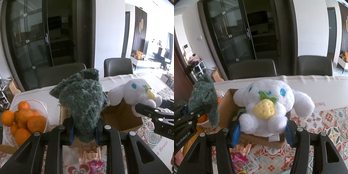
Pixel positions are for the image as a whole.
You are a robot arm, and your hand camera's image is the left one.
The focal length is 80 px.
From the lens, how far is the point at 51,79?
0.53 m

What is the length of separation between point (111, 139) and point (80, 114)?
40 mm

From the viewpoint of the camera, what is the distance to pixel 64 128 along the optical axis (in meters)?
0.07

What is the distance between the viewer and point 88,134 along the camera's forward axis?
3.06 inches

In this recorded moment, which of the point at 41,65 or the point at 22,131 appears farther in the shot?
the point at 41,65

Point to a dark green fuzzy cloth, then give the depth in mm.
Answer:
(84,101), 86 mm

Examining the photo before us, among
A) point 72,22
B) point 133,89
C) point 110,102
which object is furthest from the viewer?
point 72,22

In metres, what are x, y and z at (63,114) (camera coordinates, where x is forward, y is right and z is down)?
(0.205, -0.063, 0.074)

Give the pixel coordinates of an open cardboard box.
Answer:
[122, 117]

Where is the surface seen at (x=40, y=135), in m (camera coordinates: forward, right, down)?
(0.058, -0.044, 0.045)

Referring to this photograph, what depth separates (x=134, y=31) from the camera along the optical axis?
1.89 metres

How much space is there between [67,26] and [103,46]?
2046 mm

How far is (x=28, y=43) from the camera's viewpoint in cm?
94.5

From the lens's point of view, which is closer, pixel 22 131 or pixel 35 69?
pixel 22 131

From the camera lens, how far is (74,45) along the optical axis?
1.35 m

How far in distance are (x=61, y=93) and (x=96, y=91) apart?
0.141 ft

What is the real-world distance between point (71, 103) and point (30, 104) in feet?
1.25

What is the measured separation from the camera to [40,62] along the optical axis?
4.009ft

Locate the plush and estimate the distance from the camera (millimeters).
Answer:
(132, 92), 141 millimeters

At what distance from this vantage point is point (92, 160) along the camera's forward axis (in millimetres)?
196
